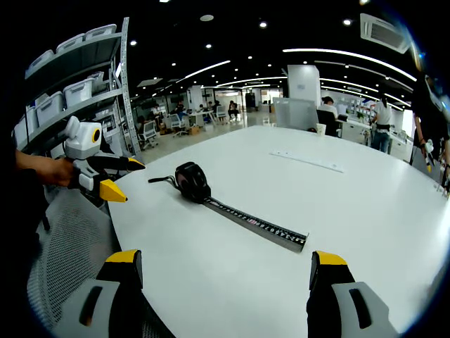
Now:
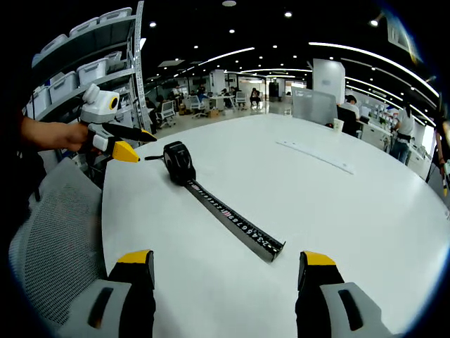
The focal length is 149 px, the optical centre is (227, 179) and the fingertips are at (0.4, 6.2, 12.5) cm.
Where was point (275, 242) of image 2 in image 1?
[299, 236]
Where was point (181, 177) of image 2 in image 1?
[197, 195]
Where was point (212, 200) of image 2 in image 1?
[235, 212]
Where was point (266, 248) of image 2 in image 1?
[295, 241]
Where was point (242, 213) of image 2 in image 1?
[264, 219]
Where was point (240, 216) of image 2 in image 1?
[265, 221]
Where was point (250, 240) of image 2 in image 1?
[280, 238]
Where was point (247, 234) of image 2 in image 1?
[277, 235]
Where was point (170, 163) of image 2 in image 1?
[186, 183]
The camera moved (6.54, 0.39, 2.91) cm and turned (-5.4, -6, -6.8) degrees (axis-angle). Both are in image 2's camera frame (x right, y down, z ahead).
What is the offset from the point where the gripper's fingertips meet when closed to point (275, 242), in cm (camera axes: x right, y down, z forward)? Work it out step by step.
Match in image 1: (299, 236)
Lens distortion: too large to triangulate
Depth by eye ~ 17.4 cm
Right of the camera ~ 6.2 cm
Down from the camera ~ 8.1 cm
Offset = (right, down, depth) - fingertips = (6.2, 8.1, 17.4) - (0.4, 6.2, 12.5) = (5.8, 1.9, 4.9) cm
Is that point where the fingertips would close? no
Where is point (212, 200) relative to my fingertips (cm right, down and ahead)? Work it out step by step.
Match in image 1: (235, 212)
Lens distortion: small
Corrected for the turn = (235, 212) rotated by (5.4, 6, 6.8) degrees = (247, 199)
Parallax in x = 247 - 212 = 35 px
Pixels from centre = 247 - 227 = 20 px
Depth = (focal length * move right - pixels from centre * move ahead) / parallax = (149 * 6.54 - 20 * 2.91) / 35 = (974.46 - 58.2) / 35 = 916.26 / 35 = 26.2 cm
Right of the camera = (x - centre x) * depth / focal length = (212 - 227) * 26.2 / 149 = -2.6 cm
Down from the camera = (y - centre y) * depth / focal length = (200 - 179) * 26.2 / 149 = 3.7 cm
Offset = (right, down, depth) - fingertips = (-2.6, 3.7, 26.2) - (0.4, 6.2, 12.5) = (-3.0, -2.5, 13.7) cm
Is that point where the fingertips would close? no
